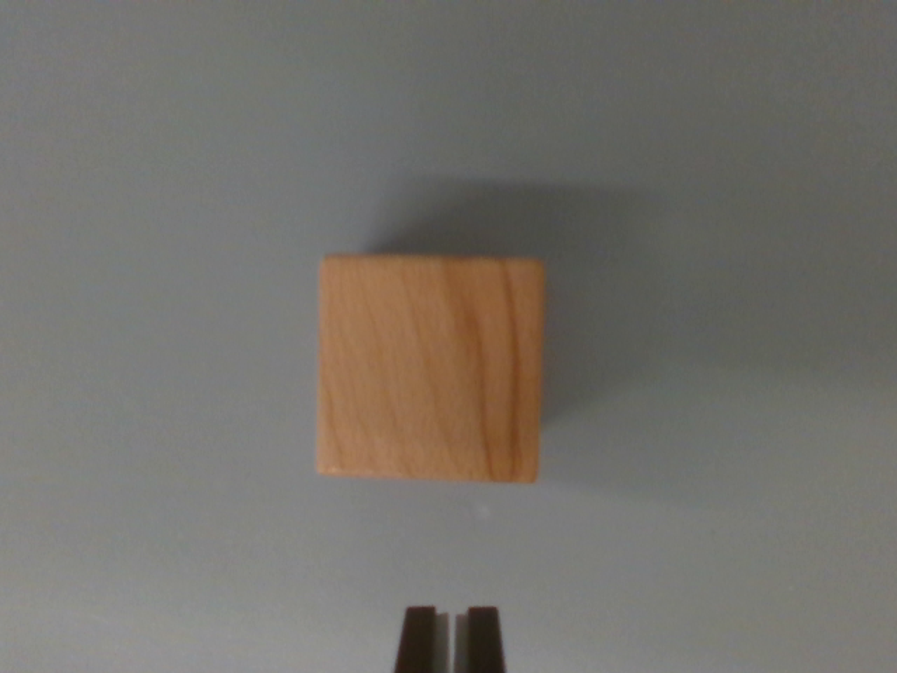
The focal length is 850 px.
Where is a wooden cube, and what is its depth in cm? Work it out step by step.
Location: (429, 369)
Opposite edges: (318, 364), (541, 371)
Size in the image = √((541 − 318)² + (371 − 364)²) = 223 px
Physical size ≈ 4.4 cm
Depth = focal length × physical size ÷ size in the image = 850 × 4.4 ÷ 223 = 16.8 cm
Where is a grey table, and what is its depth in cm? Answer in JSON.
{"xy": [156, 421], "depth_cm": 21.1}
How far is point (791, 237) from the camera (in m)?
0.20
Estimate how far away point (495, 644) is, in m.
0.13
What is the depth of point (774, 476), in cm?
20.9
